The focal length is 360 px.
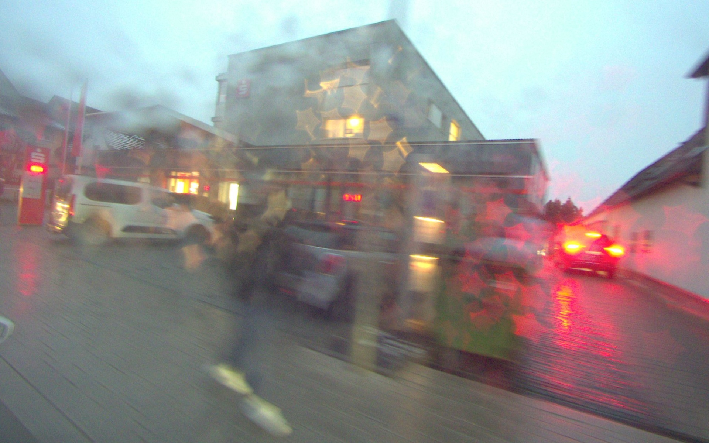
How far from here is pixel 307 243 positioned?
9.84 feet

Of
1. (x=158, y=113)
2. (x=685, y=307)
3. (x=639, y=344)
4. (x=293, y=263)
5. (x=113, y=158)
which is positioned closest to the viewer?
(x=293, y=263)

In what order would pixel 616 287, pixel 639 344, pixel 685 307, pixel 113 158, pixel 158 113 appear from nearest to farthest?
pixel 639 344, pixel 685 307, pixel 616 287, pixel 158 113, pixel 113 158

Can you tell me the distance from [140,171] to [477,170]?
1967cm

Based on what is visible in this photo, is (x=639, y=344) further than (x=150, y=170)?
No

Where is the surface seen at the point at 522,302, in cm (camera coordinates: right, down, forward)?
(168, 69, 368)

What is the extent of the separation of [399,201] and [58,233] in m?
9.11

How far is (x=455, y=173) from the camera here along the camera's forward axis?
1195 centimetres

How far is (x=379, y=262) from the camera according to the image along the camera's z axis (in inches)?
141

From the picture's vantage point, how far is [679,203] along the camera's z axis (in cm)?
1046

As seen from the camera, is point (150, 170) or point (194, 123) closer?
point (194, 123)

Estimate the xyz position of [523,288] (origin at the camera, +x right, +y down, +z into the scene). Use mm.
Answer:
(1689, 549, 3672)

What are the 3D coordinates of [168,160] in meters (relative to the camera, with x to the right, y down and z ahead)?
(-10.35, -3.79, 20.09)

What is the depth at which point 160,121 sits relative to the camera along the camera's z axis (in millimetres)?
16644

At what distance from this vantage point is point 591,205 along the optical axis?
45.9ft

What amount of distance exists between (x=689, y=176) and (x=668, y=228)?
2394mm

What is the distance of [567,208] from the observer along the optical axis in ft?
161

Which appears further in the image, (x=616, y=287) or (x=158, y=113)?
(x=158, y=113)

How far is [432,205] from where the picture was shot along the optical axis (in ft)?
18.4

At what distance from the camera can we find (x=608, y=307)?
8.40 m

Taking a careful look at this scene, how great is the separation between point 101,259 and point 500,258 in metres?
8.28

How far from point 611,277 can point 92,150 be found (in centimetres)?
3749

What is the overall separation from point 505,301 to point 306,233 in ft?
7.20
